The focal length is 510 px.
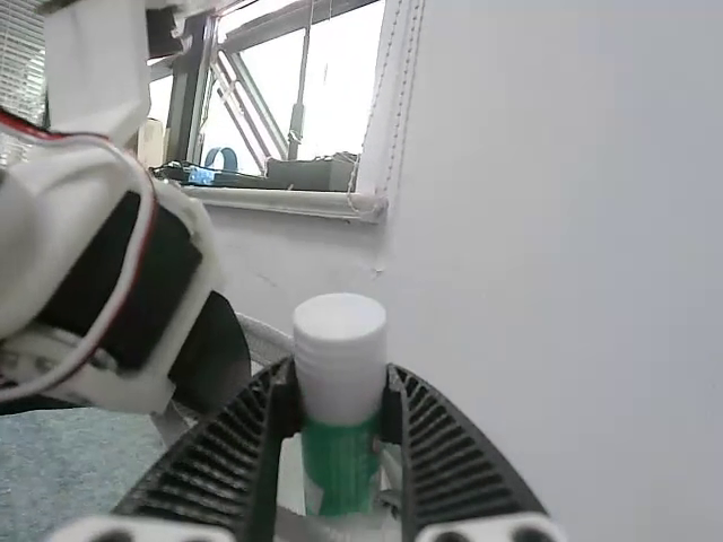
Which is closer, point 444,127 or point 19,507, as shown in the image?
point 19,507

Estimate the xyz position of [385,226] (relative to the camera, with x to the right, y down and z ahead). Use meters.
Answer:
(0.014, -0.052, 0.579)

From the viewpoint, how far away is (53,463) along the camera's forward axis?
0.41 meters

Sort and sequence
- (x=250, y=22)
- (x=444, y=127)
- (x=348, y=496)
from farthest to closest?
1. (x=250, y=22)
2. (x=444, y=127)
3. (x=348, y=496)

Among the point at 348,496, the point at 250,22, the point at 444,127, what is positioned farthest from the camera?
the point at 250,22

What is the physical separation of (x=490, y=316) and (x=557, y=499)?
0.524ft

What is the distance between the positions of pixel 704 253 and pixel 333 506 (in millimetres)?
342

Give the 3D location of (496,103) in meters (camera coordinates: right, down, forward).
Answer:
(0.118, -0.162, 0.492)

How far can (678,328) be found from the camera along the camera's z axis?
366mm

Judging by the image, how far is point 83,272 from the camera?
90 millimetres

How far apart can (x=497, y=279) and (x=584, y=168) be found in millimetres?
120

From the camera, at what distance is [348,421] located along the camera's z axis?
11.8 centimetres

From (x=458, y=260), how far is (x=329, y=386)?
0.40 m

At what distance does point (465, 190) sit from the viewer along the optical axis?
0.51 metres

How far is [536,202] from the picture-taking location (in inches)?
17.79

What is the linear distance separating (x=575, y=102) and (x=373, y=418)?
0.40m

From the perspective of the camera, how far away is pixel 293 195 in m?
0.67

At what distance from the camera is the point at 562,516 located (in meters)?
0.41

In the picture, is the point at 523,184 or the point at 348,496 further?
the point at 523,184

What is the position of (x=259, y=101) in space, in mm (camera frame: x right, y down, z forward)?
(-279, -415, 1244)

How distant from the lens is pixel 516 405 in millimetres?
449

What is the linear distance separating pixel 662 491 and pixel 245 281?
1.944 feet
